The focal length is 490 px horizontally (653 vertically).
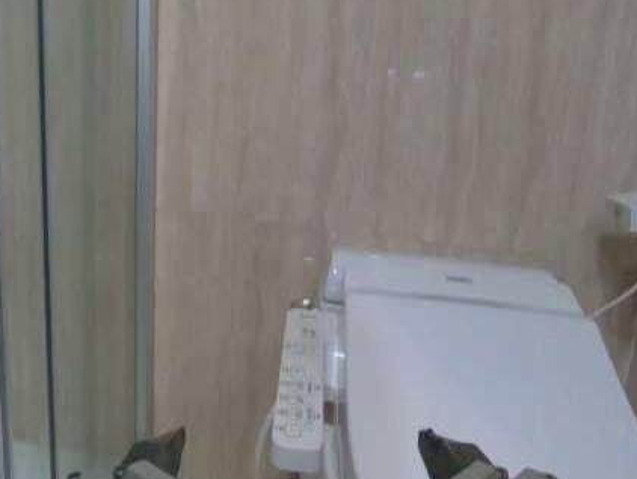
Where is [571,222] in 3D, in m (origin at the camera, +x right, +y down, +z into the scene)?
(0.520, -0.023, 1.052)

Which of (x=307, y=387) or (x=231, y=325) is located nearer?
(x=307, y=387)

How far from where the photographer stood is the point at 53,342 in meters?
0.701

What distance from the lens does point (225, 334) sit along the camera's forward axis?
106.5 centimetres

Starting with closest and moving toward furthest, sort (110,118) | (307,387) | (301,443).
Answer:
1. (301,443)
2. (307,387)
3. (110,118)

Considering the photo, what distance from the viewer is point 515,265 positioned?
3.477 ft

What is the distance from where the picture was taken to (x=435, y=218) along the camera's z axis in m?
1.048

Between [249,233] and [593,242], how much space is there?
2.356 ft

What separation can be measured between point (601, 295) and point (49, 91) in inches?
42.38

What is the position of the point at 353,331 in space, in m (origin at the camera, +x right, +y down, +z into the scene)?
(0.052, 0.105, 0.735)

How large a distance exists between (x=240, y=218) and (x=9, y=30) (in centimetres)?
51.8

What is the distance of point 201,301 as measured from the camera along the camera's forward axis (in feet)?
3.473

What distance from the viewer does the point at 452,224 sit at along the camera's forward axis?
1.050m

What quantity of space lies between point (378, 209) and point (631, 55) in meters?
0.535

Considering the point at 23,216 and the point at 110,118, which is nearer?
the point at 23,216

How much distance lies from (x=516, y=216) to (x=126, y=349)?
855 millimetres

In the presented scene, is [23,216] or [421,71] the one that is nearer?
[23,216]

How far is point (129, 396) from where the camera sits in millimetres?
1043

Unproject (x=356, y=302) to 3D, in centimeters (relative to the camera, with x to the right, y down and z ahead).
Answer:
(5.8, 7.6, 76.8)

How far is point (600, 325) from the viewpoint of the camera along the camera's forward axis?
3.526 feet

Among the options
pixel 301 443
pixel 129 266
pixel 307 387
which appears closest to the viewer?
pixel 301 443

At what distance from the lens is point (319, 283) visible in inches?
41.58

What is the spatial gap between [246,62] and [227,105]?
7.5cm
